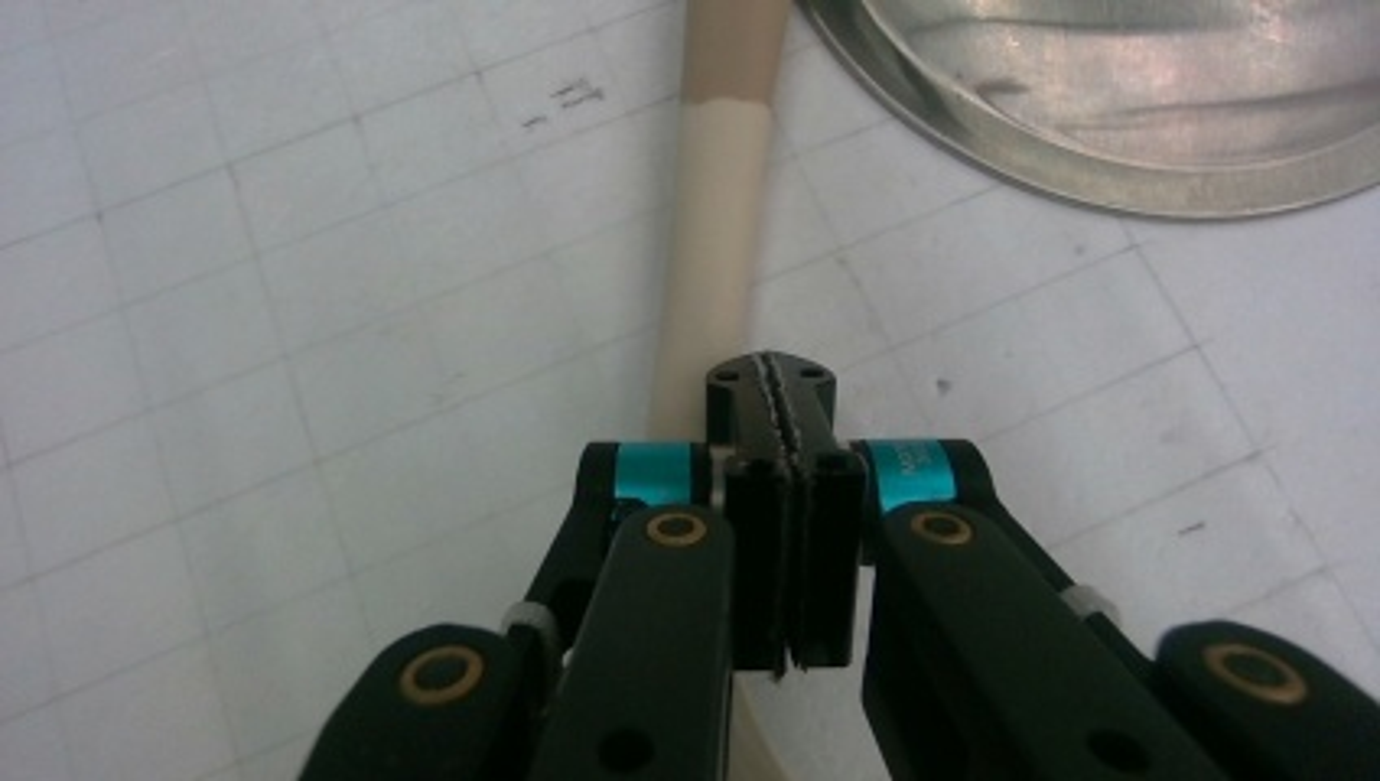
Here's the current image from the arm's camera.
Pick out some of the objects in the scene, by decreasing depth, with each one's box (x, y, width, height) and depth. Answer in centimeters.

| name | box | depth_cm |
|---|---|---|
| beige wooden stick | [648, 0, 143, 781] | 12.0 |
| round metal lid | [804, 0, 576, 218] | 11.9 |

